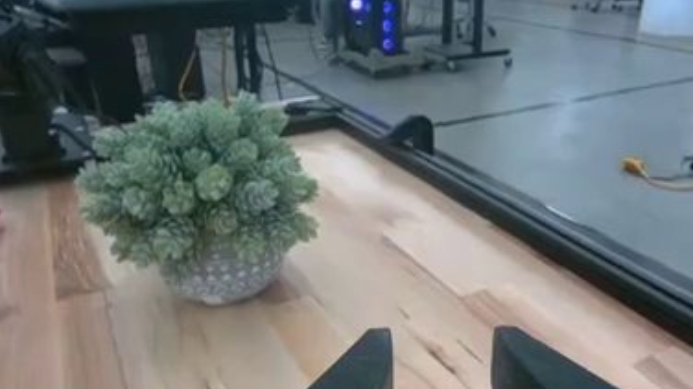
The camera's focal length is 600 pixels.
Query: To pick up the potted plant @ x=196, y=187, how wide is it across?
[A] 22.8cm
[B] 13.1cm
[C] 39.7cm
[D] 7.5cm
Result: [B]
